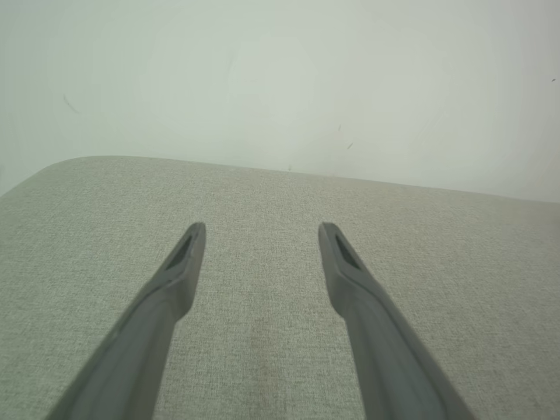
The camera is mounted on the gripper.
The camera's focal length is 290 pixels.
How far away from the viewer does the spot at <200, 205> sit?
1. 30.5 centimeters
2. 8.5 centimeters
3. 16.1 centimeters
1.
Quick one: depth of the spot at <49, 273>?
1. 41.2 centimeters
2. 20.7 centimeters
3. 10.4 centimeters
2.
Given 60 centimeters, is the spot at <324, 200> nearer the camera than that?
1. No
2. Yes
2.
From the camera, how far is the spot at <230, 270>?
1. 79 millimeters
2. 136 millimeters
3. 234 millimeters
3.
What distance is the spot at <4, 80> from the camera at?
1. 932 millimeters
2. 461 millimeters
2.
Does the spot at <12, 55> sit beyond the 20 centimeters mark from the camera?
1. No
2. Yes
2.
